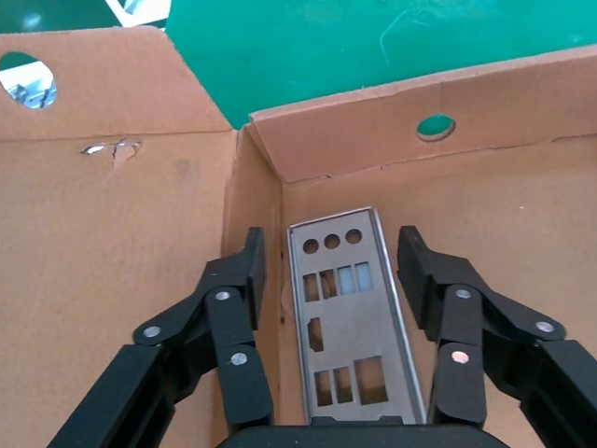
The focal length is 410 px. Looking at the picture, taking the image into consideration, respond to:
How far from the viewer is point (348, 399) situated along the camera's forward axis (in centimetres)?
16.2

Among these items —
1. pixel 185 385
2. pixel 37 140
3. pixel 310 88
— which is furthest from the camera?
pixel 310 88

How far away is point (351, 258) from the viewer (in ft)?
0.619

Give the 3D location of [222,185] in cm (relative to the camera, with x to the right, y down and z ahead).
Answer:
(-3.2, -1.6, 17.1)

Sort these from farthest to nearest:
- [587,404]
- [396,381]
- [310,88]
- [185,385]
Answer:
1. [310,88]
2. [396,381]
3. [185,385]
4. [587,404]

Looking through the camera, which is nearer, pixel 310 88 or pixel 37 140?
pixel 37 140

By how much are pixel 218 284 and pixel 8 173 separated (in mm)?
134

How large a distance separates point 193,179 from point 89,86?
60 mm

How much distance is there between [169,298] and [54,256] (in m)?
0.056

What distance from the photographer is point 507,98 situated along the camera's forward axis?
0.177 metres

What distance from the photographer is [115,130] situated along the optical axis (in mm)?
190

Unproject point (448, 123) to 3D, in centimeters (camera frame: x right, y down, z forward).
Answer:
(7.3, -4.9, 19.7)

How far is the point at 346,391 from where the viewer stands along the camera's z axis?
16.4 centimetres

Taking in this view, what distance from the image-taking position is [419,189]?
20.3 cm

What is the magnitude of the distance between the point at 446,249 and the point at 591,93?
0.091 meters

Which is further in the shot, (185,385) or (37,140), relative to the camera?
(37,140)

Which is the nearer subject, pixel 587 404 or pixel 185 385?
pixel 587 404

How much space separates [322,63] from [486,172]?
0.134 metres

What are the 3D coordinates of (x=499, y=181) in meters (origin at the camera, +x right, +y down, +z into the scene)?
(0.097, -0.020, 0.194)

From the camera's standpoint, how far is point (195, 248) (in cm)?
15.8

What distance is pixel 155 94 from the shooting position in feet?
0.582

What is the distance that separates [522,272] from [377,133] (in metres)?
0.090

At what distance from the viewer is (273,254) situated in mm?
192
